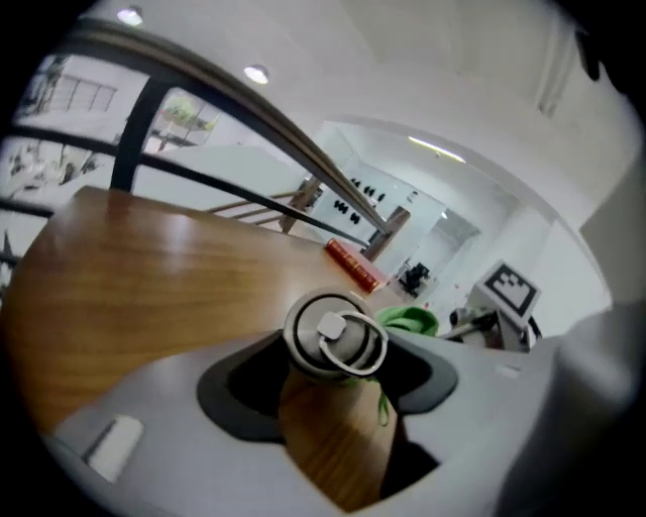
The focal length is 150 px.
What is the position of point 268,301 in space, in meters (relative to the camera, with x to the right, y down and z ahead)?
(-0.086, 0.066, 0.213)

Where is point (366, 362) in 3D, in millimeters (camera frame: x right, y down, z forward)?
(26, 67, 83)

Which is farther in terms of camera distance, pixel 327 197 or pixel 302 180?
pixel 327 197

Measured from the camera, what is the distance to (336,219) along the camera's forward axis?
3.869 metres

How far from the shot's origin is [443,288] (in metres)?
3.826

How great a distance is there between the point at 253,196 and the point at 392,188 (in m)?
3.580

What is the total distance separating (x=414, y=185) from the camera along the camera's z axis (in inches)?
113.83

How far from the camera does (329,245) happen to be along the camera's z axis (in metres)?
0.613

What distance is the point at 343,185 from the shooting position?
1.928 feet

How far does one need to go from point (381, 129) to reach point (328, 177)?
1.941 m

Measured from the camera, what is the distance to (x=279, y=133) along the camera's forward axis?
0.316 meters

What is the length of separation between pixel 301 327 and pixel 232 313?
115mm

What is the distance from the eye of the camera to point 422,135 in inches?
48.48

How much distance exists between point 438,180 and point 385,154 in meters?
1.434

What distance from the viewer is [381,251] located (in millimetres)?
1489

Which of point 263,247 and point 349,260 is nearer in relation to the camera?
point 263,247

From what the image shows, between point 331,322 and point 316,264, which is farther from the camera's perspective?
point 316,264
